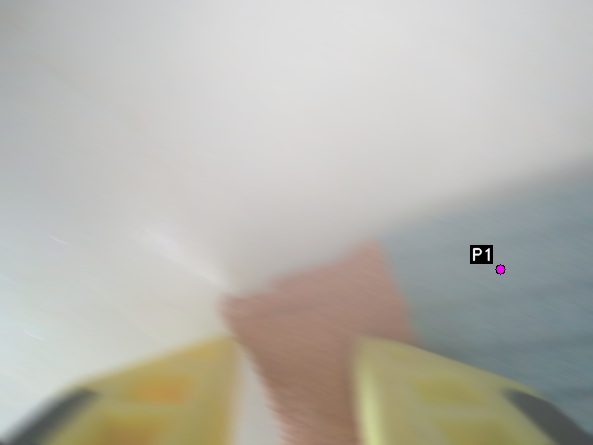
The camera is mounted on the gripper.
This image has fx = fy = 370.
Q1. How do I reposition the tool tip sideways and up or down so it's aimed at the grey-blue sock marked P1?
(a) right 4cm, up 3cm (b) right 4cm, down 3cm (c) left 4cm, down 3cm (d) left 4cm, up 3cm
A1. a

